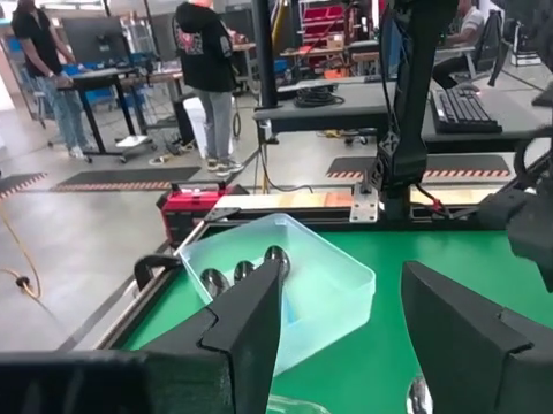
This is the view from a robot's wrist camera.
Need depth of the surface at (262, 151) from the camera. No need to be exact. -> 4 feet
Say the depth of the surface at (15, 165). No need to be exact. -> 16 feet
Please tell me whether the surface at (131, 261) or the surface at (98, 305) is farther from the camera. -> the surface at (131, 261)
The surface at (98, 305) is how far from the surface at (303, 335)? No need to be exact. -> 6 feet
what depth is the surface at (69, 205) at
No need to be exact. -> 11 feet
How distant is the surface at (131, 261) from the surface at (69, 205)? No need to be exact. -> 5 feet
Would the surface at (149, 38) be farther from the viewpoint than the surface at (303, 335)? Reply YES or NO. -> YES
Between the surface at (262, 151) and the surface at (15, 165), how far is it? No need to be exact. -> 16 feet
